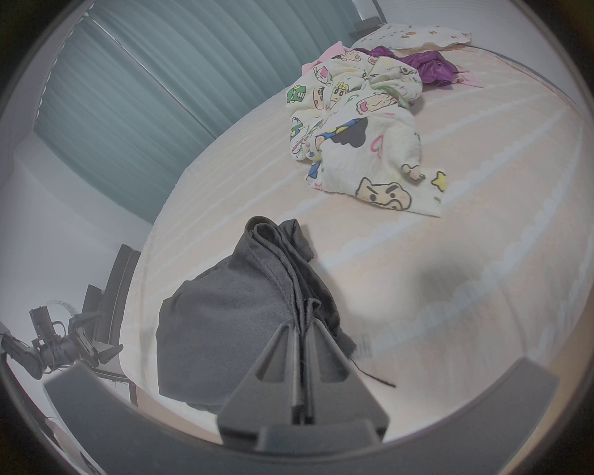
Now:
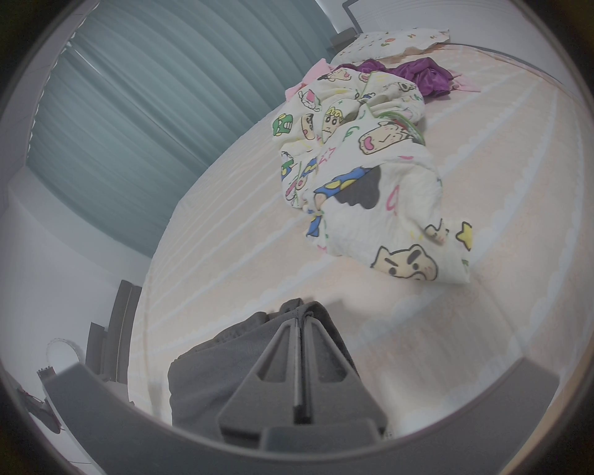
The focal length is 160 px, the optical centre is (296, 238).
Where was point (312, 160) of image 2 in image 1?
[319, 122]
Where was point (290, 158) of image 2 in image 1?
[300, 122]
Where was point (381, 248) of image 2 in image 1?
[364, 178]
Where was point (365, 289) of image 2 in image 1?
[350, 217]
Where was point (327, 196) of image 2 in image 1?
[325, 138]
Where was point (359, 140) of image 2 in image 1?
[357, 104]
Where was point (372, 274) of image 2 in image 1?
[358, 206]
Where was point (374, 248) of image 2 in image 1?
[358, 177]
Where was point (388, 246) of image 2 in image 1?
[370, 178]
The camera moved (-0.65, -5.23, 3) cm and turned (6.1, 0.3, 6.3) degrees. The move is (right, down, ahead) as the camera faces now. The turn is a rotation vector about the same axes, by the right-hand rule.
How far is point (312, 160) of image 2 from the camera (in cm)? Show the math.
Same point in image 1: (319, 122)
Lens distortion: too large to triangulate
Depth ≈ 19.4 cm
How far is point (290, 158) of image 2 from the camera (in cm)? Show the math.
Same point in image 1: (300, 122)
Lens distortion: too large to triangulate
Depth ≈ 25.4 cm
